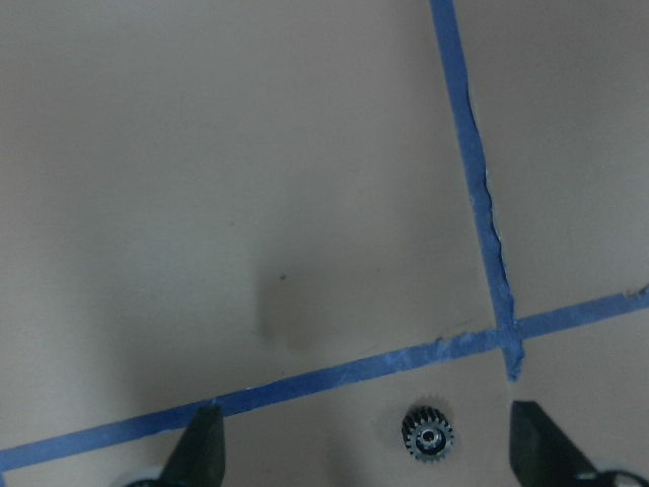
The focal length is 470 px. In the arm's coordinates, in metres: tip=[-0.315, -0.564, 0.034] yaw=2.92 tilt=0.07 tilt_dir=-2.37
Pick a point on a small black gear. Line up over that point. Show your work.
Small black gear: pixel (427, 431)
Spot straight below the gripper: (351, 366)
Gap right in the image ≈ 0.033 m
Gap up in the image ≈ -0.030 m
Image right, in the arm's axes = (cos(yaw), sin(yaw)) = (cos(2.92), sin(2.92)) = (-0.976, 0.220)
Image up, in the arm's axes = (-sin(yaw), cos(yaw)) = (-0.220, -0.976)
Move = gap right × image right + gap up × image up = 0.033 × (-0.976, 0.220) + (-0.030) × (-0.220, -0.976) = (-0.026, 0.037) m
New position = tip + move = (-0.315, -0.564) + (-0.026, 0.037) = (-0.341, -0.527) m
Distance to move = √((-0.026)² + 0.037²) = 0.045 m
Already lined up (within 0.02 m)? 0.045 ≥ 0.02, so no
